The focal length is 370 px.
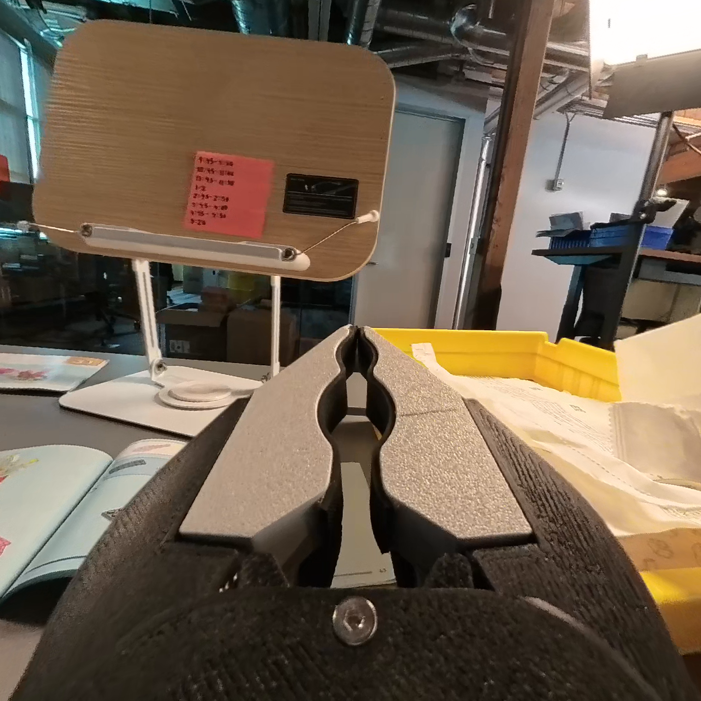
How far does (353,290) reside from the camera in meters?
4.049

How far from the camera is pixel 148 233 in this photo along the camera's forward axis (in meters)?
0.350

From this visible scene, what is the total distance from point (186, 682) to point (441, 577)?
0.036 m

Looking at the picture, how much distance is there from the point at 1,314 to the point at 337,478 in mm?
4391

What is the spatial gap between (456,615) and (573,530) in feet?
0.094

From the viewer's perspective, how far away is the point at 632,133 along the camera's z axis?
4485 mm

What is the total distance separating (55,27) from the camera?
363.7cm

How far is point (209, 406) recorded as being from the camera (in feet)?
1.254

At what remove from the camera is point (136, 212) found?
37.1 centimetres

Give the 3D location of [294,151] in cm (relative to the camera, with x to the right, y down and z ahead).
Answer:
(-5.4, -19.4, 37.0)

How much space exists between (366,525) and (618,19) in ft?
2.471

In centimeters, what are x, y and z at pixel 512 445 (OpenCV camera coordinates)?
(3.6, 2.1, 8.1)

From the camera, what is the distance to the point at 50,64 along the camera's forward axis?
15.090ft

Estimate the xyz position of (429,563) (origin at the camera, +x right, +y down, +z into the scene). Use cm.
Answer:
(1.5, 4.1, 6.9)

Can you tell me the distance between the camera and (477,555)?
0.060 m

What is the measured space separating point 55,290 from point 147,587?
479.9 centimetres

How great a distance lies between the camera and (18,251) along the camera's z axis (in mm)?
3521

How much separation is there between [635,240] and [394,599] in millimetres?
786
